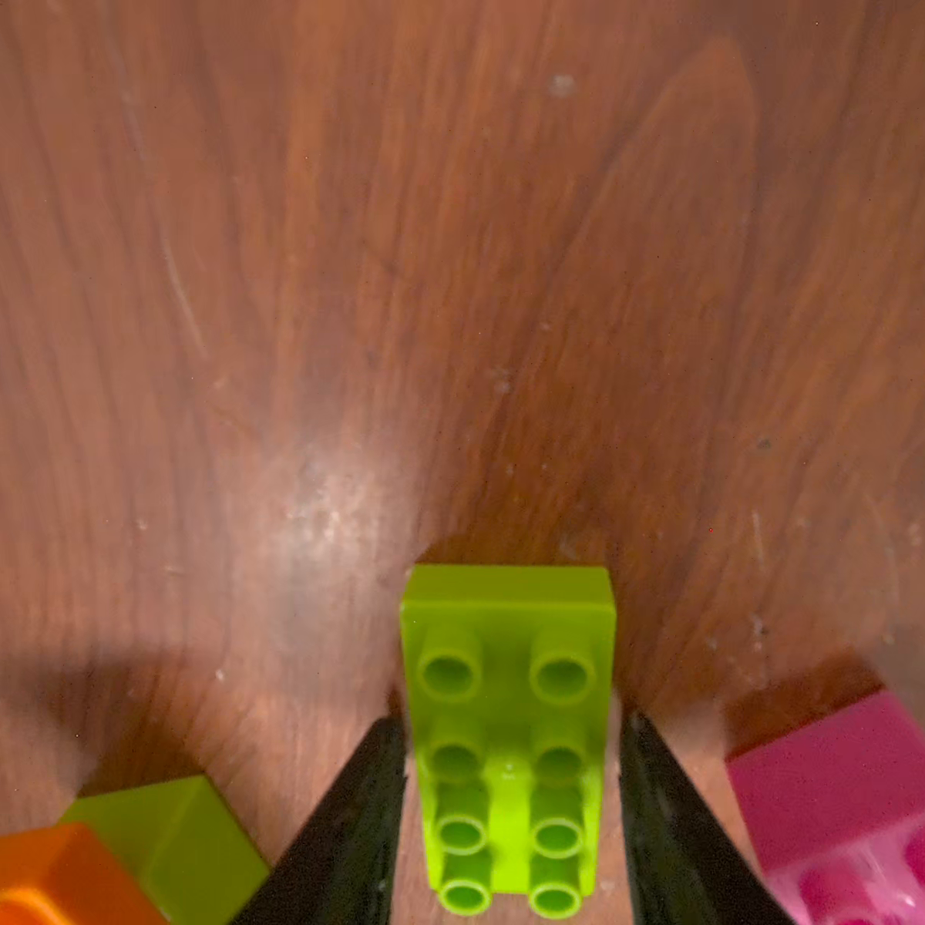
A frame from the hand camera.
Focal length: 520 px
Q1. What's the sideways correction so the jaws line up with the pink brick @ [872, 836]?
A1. Right 52 millimeters.

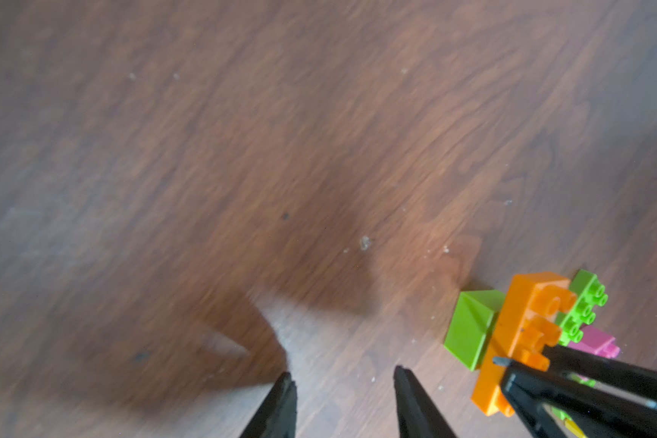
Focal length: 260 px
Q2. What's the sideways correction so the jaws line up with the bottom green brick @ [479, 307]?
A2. Right 65 millimeters.

